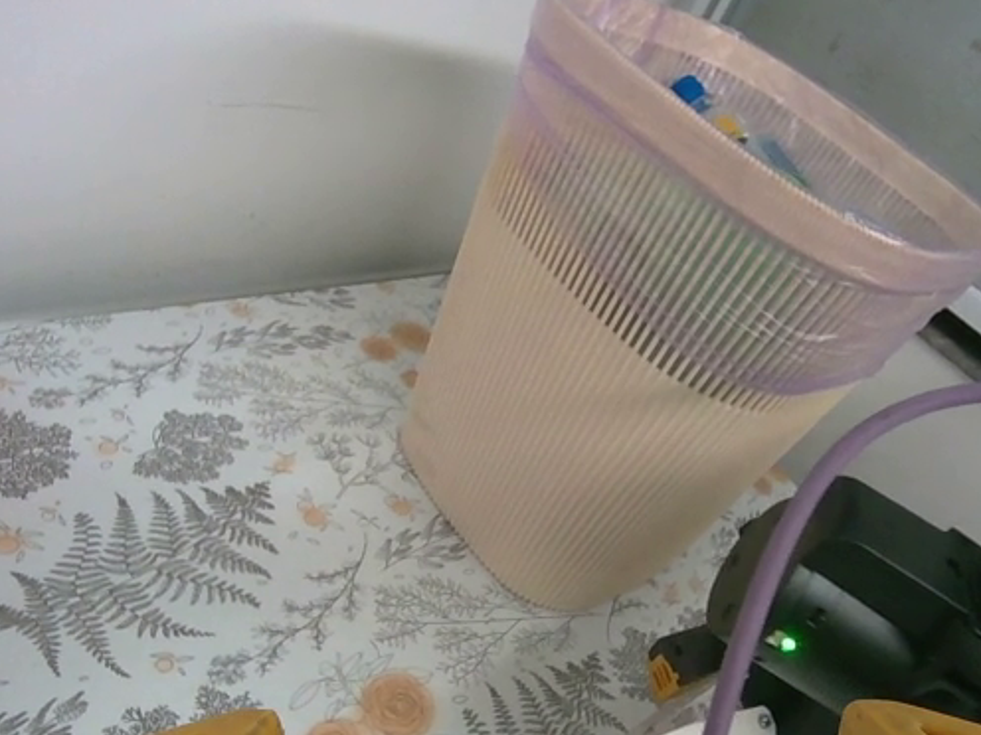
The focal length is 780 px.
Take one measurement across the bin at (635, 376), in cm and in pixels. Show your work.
True span: about 36.6 cm
Edges: (417, 472), (810, 80)
Apparent span = sqrt((810 - 417)^2 + (472 - 80)^2) = 555 px
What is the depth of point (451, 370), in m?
0.462
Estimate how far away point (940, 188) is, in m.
0.460
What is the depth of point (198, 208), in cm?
57.5
